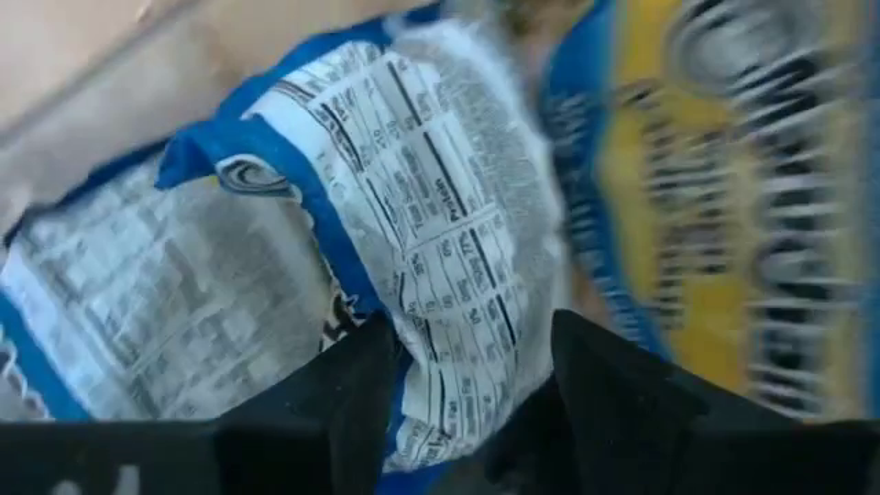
The arm's lateral step to align the jaws with the blue-and-white packet at x=440, y=248 is 9 mm left.
To line up on the blue-and-white packet at x=440, y=248, the camera view shows the gripper should go up.
The distance from the camera to the blue-and-white packet at x=440, y=248 is 100 mm.
